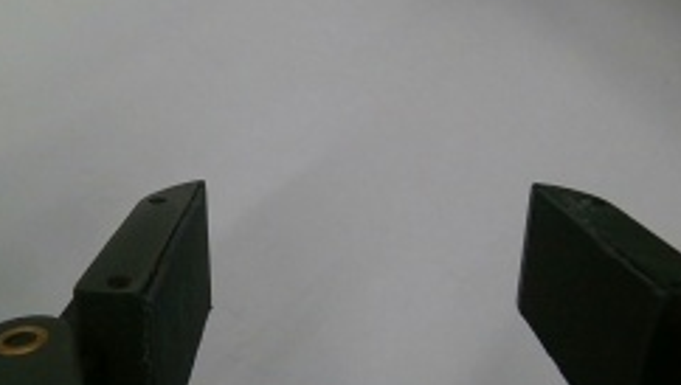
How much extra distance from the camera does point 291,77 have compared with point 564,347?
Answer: 10.2 centimeters
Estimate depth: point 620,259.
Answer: 8.2 centimeters
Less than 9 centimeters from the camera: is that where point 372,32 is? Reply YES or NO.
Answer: NO
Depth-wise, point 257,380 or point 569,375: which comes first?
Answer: point 569,375
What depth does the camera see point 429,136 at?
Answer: 19.9 centimeters
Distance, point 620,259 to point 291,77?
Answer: 13.4 centimeters
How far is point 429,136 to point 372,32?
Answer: 4.4 centimeters
